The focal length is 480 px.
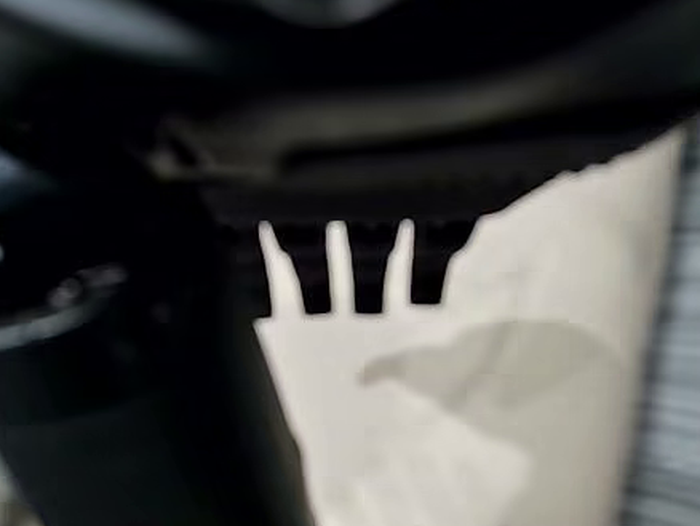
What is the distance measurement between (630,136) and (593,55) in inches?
0.61

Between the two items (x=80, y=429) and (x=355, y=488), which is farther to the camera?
(x=355, y=488)

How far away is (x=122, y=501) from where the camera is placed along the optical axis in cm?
5.8

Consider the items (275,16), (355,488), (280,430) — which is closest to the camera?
(275,16)

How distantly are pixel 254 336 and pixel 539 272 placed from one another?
20.9 centimetres

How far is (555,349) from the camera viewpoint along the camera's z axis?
230mm

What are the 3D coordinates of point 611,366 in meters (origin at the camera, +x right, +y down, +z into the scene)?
(0.126, 0.050, 0.226)

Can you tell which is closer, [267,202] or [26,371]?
[26,371]

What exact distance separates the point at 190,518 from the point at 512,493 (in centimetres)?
19.2

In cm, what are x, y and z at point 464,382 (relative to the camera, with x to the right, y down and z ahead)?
(5.9, 6.1, 24.0)

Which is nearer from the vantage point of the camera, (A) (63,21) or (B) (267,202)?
(A) (63,21)

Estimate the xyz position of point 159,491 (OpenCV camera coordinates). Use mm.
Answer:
(-24, 28, 58)

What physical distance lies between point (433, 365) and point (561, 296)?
73mm

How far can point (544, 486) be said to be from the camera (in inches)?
8.22

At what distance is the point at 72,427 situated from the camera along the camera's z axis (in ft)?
0.176

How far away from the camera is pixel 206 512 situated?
6.1 cm

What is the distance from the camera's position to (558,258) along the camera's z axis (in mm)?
246

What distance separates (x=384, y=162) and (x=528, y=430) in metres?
0.199

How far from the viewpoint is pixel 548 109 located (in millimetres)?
55

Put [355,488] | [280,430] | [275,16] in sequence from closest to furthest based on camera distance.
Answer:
[275,16] → [280,430] → [355,488]

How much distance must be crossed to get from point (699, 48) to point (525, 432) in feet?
0.656

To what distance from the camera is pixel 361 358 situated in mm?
280

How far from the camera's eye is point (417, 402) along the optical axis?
249 millimetres
